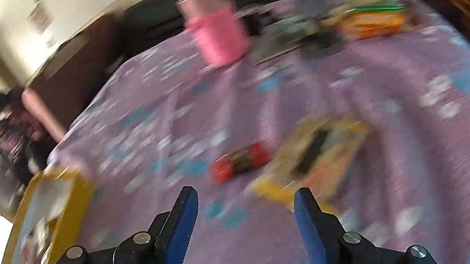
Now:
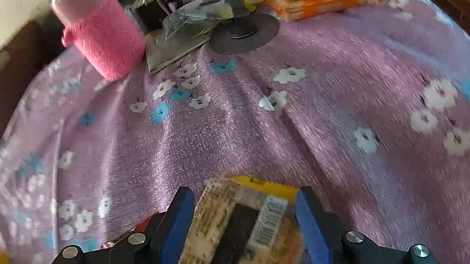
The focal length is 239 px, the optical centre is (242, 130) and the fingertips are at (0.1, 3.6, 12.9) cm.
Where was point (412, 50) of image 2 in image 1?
[429, 59]
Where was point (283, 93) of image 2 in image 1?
[346, 80]
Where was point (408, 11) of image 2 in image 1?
[433, 37]
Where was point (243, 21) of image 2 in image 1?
[322, 37]
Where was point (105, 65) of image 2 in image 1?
[219, 53]
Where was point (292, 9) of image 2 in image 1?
[355, 32]
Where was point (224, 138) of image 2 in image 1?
[310, 101]
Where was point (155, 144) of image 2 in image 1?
[263, 103]
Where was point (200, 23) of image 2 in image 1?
[293, 34]
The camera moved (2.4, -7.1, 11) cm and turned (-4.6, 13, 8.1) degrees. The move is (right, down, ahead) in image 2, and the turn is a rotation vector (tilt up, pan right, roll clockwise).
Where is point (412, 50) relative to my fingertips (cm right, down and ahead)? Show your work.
Match in image 1: (429, 59)
Lens distortion: too large to triangulate
Estimated depth ~ 15.6 cm
Right of the camera ~ 14.4 cm
Down from the camera ~ -6.8 cm
From the fingertips = (right, down, depth) - fingertips = (14.4, -6.8, 15.6) - (0.1, 3.6, 12.9) = (14.3, -10.4, 2.7) cm
If I closed now, would that point be between the fingertips? no
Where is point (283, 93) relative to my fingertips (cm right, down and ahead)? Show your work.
Match in image 1: (346, 80)
Lens distortion: too large to triangulate
Estimated depth ~ 18.1 cm
Right of the camera = (x - centre x) * depth / focal length = (283 - 242) * 18.1 / 239 = 3.1 cm
Down from the camera = (y - centre y) * depth / focal length = (93 - 130) * 18.1 / 239 = -2.8 cm
From the fingertips = (right, down, depth) - fingertips = (3.1, -2.8, 18.1) - (0.1, 3.6, 12.9) = (3.0, -6.4, 5.2) cm
If I closed now, would that point be between the fingertips? no
